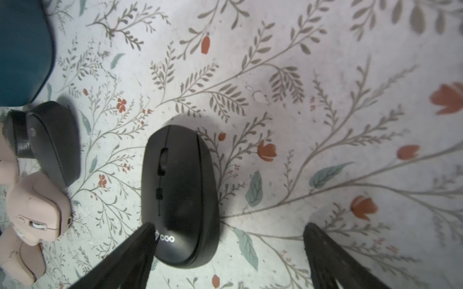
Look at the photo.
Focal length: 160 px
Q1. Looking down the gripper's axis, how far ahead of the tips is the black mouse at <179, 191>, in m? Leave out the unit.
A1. 0.016

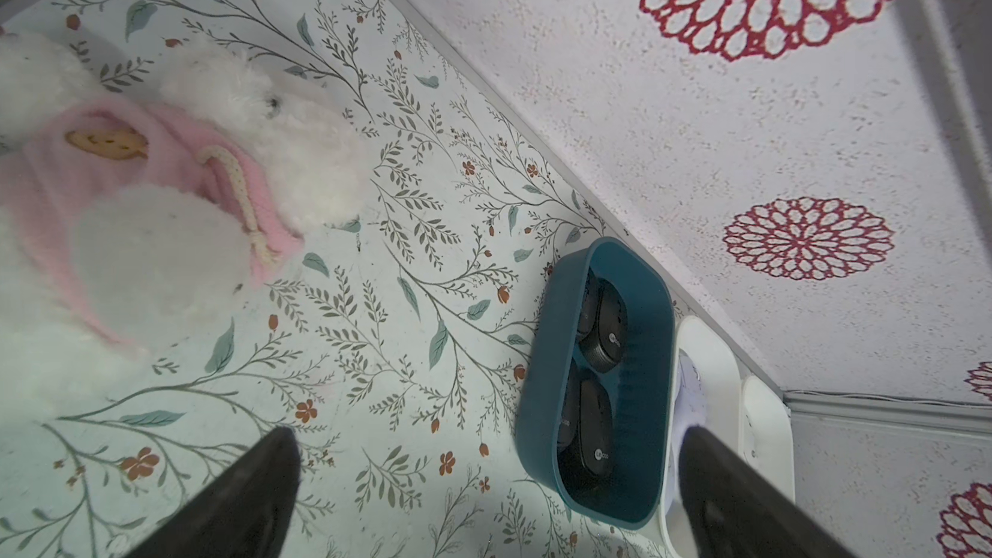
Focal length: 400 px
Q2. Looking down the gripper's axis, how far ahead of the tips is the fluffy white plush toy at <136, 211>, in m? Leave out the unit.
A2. 0.048

